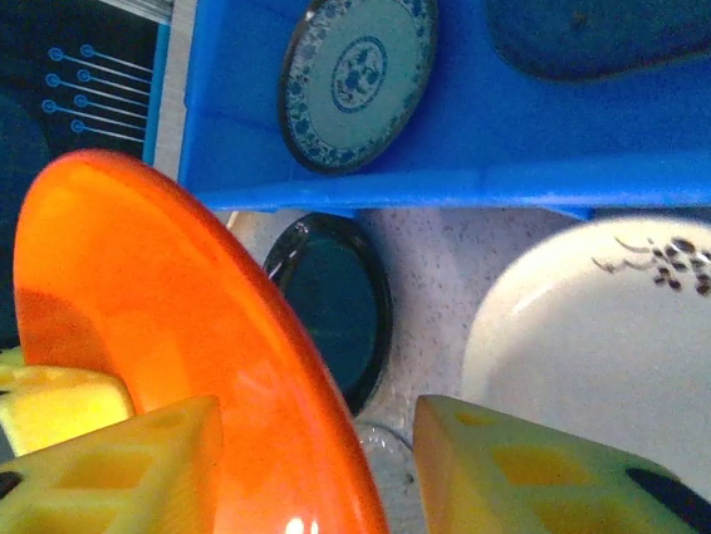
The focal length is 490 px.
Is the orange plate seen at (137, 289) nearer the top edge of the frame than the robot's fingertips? Yes
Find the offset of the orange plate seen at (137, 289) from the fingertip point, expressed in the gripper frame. 4.8 cm left, then 0.2 cm up, then 4.3 cm forward
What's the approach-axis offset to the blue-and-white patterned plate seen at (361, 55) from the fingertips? About 29.7 cm
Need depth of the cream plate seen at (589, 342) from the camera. About 22.0 cm
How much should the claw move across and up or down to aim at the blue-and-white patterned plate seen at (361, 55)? 3.2 cm right, then 3.4 cm up
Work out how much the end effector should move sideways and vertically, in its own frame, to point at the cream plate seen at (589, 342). 12.4 cm right, then 6.7 cm down
